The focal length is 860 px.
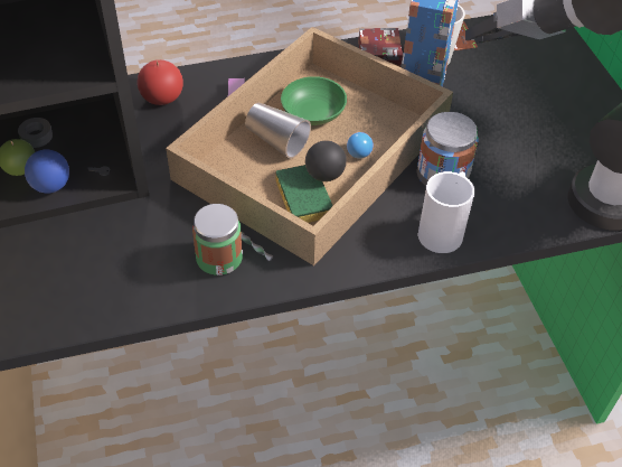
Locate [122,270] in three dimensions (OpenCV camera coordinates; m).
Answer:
(-0.292, 0.057, 1.315)

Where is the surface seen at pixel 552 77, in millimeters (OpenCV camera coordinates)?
(449, -290, 1625)

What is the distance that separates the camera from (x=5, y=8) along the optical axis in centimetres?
132.7

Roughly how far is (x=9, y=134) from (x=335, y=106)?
578 millimetres

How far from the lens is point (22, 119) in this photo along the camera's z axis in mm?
1501

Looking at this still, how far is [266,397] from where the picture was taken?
1978 millimetres

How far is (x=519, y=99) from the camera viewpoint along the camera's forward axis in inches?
62.44

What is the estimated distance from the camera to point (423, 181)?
1.435 metres

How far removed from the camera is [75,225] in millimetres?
1371

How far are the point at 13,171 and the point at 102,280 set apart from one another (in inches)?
10.02

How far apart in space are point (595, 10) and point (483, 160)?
33.7 centimetres

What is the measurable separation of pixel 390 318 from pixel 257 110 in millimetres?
838

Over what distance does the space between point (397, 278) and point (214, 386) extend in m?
0.813

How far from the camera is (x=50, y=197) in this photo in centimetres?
138.4

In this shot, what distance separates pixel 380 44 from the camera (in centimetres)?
163.4

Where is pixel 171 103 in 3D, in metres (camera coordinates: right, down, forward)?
(-0.255, -0.238, 1.561)

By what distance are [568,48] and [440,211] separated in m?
0.599

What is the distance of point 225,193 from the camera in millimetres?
1356
